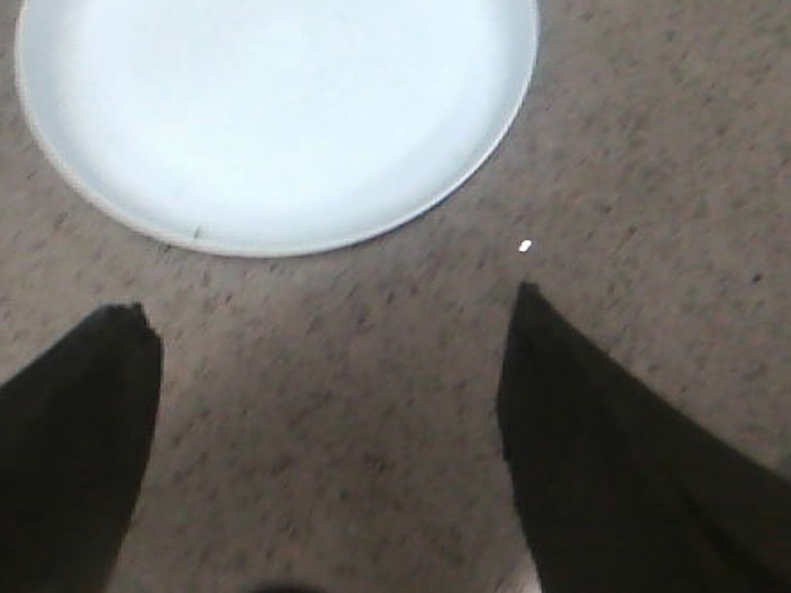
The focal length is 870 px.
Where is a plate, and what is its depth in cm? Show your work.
Position in the image: (277, 36)
Edges: (16, 41), (535, 41)
Size in pixels = 535 - 16 = 519 px
Actual size: about 18.1 cm
Depth = focal length * actual size / size in pixels = 870 * 18.1 / 519 = 30.3 cm
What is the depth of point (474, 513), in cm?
25.3
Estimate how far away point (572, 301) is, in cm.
27.7
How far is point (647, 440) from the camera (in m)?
0.083
